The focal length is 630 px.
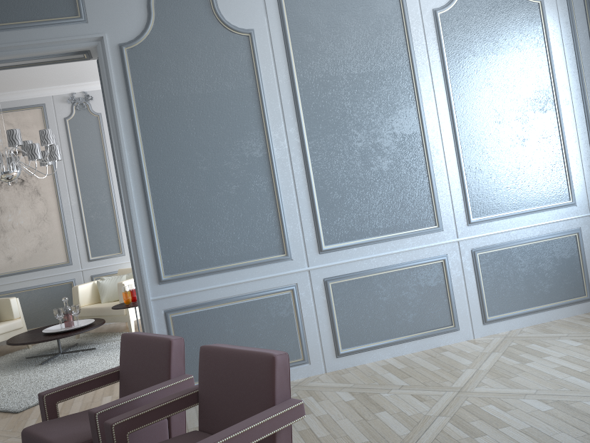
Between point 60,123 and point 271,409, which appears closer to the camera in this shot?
point 271,409

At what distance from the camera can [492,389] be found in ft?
10.7

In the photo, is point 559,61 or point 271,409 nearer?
point 271,409

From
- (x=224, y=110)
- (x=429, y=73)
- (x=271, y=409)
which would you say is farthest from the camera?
(x=429, y=73)

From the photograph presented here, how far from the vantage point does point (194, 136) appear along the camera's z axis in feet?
12.4

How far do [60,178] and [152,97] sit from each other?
149 inches

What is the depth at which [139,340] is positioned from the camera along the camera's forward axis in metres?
2.85

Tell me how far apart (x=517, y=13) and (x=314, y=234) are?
206cm

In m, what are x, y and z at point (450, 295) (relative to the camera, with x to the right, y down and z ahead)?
(1.01, 0.48, 4.17)

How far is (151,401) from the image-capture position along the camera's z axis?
2519 millimetres

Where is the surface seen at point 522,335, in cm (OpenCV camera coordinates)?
(146, 73, 413)

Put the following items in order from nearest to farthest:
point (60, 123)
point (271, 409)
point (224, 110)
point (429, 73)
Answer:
point (271, 409)
point (224, 110)
point (429, 73)
point (60, 123)

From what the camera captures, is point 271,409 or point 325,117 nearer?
point 271,409

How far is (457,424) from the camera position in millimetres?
2902

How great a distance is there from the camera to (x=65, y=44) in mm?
3625

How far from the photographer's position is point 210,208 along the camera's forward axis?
3817 millimetres

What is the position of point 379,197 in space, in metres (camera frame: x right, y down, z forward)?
(0.54, -0.15, 4.06)

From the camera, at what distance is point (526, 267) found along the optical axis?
14.1 ft

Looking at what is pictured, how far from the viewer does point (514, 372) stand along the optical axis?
346cm

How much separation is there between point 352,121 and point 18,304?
423 centimetres

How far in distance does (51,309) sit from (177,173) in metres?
4.06

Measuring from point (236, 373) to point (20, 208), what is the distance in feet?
18.2

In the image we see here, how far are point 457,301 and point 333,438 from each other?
1.59 m
